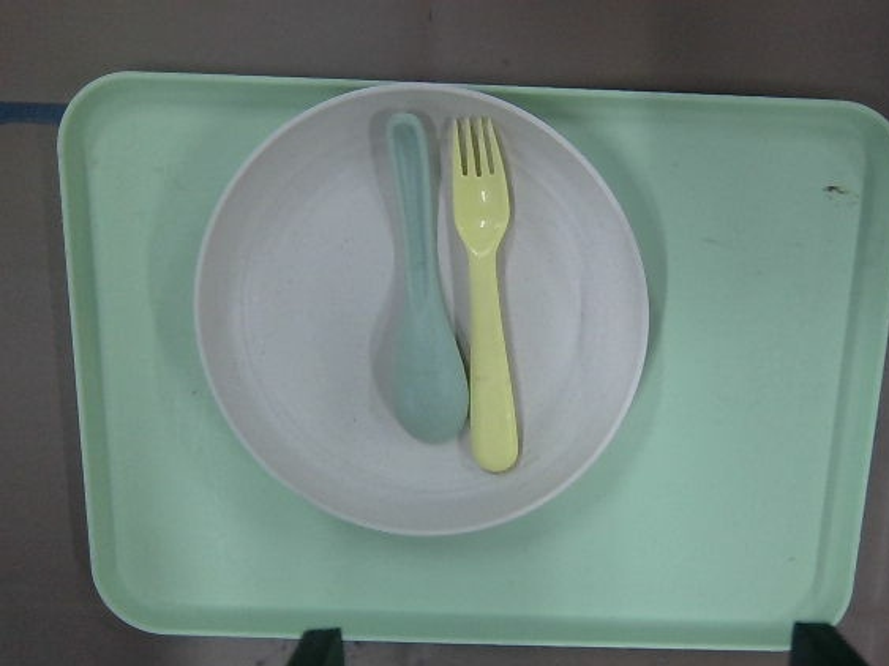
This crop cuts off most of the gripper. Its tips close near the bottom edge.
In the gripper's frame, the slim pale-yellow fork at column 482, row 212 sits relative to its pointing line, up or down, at 11.5 cm up.
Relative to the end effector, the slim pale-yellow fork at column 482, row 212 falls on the left.
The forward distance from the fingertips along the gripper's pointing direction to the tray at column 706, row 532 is 20.5 cm.
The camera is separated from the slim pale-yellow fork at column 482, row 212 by 32.4 cm.
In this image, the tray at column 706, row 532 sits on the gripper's right.
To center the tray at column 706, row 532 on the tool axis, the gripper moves 8.6 cm right and 4.0 cm down.
